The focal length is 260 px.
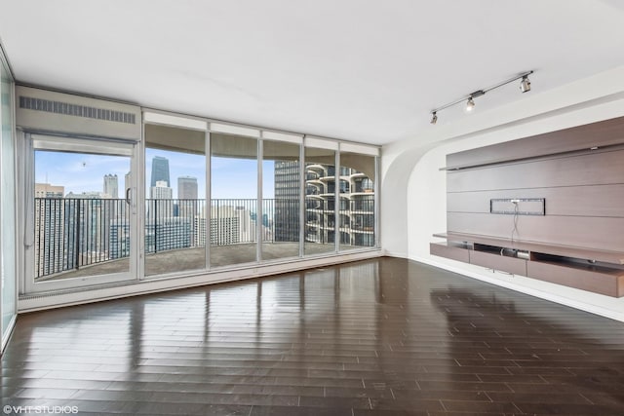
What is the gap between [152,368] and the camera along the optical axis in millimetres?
2131

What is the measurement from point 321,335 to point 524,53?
138 inches

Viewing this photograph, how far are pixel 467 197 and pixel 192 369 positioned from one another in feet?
16.2

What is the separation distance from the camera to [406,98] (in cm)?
369

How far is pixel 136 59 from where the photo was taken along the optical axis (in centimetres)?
270

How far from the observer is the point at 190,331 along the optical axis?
277 centimetres

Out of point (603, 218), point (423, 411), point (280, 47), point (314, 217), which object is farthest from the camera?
point (314, 217)

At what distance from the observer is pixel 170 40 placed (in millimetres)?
2361

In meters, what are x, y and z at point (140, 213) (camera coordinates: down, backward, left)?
(0.09, -4.00, 2.68)

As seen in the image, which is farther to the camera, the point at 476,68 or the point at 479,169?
the point at 479,169

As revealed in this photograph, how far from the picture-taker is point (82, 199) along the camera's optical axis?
375cm

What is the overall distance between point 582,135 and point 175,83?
5.17 m

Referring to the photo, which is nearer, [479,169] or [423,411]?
[423,411]

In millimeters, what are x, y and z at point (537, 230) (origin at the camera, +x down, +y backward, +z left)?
(325, -3701, -3272)

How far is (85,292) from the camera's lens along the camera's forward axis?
355 cm

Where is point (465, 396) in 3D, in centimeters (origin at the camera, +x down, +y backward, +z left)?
(135, -183, -110)

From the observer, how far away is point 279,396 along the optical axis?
1.84 m

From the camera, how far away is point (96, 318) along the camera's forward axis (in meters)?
3.10

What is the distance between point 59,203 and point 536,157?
6.83m

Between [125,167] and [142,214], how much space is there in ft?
2.57

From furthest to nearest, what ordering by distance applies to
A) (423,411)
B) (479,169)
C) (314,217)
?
(314,217)
(479,169)
(423,411)

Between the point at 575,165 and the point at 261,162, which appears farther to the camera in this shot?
the point at 261,162

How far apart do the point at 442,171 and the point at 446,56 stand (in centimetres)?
329
